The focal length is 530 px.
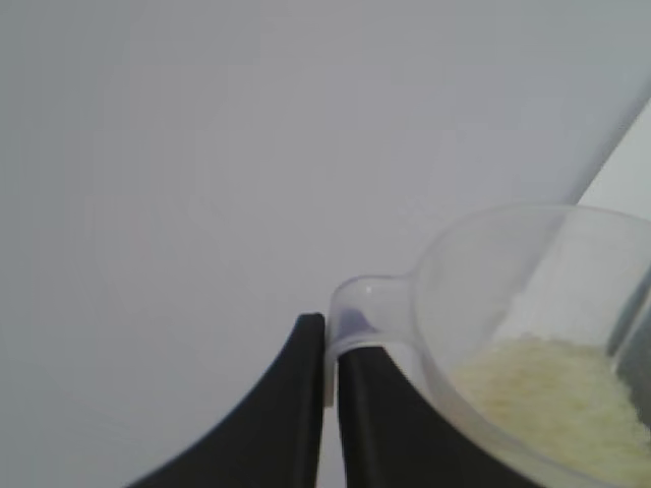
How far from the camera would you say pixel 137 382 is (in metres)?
0.461

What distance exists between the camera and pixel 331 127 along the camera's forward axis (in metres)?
0.502

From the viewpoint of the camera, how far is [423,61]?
0.514 metres

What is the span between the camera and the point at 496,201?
0.501 metres

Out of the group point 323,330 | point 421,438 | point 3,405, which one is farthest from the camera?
point 3,405

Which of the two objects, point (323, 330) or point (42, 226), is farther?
point (42, 226)

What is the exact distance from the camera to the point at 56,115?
487 mm

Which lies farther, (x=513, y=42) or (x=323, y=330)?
(x=513, y=42)

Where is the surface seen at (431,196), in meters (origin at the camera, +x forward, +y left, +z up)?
(0.499, -0.095, 0.032)

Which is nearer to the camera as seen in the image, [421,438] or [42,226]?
[421,438]

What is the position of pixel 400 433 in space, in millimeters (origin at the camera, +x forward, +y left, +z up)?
(73, -9, -28)

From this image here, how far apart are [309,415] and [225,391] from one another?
1.349 feet

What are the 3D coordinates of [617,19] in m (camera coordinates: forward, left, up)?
(0.533, -0.287, 0.212)

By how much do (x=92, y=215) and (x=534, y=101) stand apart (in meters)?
0.432

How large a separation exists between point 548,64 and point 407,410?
52.3 cm

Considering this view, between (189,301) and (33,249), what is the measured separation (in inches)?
5.72

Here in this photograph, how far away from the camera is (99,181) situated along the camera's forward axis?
1.584 feet

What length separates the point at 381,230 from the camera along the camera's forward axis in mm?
493

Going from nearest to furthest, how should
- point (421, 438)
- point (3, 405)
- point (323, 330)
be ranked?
1. point (421, 438)
2. point (323, 330)
3. point (3, 405)

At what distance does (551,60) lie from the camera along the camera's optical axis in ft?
1.717

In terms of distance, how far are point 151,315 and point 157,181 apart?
4.82 inches

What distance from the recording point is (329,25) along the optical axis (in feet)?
1.679

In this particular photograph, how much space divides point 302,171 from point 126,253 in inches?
6.95
